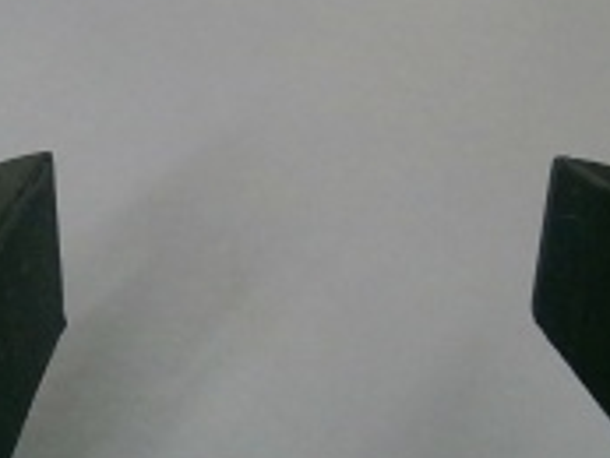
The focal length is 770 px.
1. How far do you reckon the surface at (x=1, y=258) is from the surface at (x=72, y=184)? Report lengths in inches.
3.0 in
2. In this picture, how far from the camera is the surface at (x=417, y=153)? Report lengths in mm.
192 mm
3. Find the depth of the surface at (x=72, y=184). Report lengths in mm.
150 mm
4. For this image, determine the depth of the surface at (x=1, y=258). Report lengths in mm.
76 mm
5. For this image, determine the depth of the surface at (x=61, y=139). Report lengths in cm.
15.3 cm
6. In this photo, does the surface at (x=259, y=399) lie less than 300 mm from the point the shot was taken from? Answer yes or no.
Yes
